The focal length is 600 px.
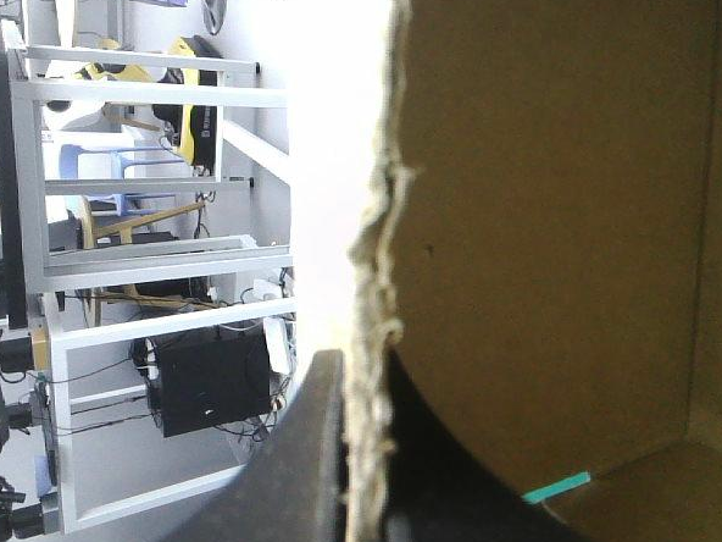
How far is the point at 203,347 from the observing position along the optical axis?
266.6 cm

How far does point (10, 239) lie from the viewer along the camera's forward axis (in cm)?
189.3

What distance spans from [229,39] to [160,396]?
7.033 feet

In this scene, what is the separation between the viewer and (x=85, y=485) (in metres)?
3.184

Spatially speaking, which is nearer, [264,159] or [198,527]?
[198,527]

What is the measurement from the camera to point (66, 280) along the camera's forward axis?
208.5 cm

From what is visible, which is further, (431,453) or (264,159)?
(264,159)

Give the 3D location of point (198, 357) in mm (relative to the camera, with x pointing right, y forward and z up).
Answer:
(-713, 2664, -375)

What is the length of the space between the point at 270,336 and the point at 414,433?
9.213 ft

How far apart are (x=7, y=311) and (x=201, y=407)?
983 mm

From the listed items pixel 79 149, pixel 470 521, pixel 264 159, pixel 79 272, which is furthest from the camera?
pixel 79 149

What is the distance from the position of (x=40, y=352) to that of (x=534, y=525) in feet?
7.872

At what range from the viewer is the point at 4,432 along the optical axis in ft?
8.076

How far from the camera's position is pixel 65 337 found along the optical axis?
2156 millimetres

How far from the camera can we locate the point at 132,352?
281.0 cm

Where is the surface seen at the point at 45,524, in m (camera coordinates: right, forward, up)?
(-1.278, 2.515, -1.024)

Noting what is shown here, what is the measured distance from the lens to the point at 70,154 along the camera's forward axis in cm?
470.2

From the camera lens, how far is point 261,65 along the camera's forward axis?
3192 mm

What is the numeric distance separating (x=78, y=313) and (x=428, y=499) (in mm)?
3967

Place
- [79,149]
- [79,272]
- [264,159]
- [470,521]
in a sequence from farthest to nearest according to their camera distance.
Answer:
[79,149]
[264,159]
[79,272]
[470,521]

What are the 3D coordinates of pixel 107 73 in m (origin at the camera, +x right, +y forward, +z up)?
(-1.518, 3.559, 1.184)

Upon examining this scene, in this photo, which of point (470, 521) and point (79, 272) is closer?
point (470, 521)

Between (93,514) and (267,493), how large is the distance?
297.1cm
